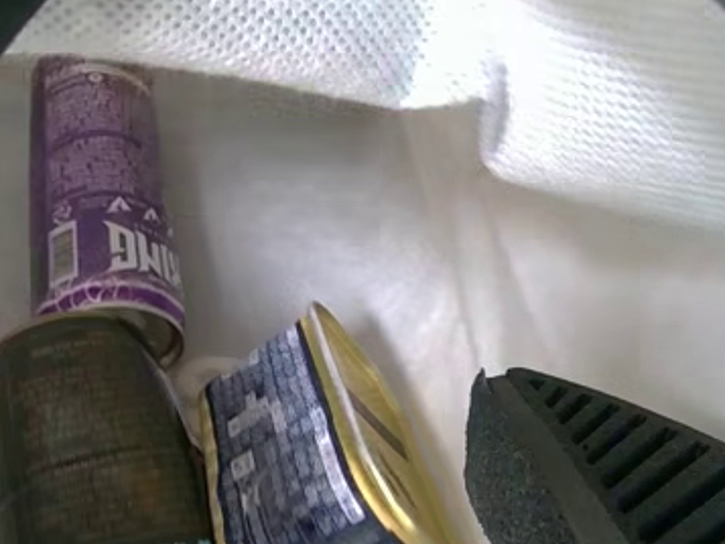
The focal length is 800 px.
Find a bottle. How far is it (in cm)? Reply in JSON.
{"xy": [98, 506], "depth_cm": 21.4}
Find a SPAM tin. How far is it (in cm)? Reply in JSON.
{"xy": [303, 478], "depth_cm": 22.2}
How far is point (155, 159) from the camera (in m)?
0.335
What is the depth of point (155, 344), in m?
0.279
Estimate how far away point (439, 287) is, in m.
0.332
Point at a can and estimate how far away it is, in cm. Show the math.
Position in the image: (106, 195)
Edges: (29, 212), (165, 212)
Size in pixels = 165 - 29 = 136 px
True size ≈ 5.3 cm
Depth = focal length · true size / size in pixels = 800 · 5.3 / 136 = 31.2 cm
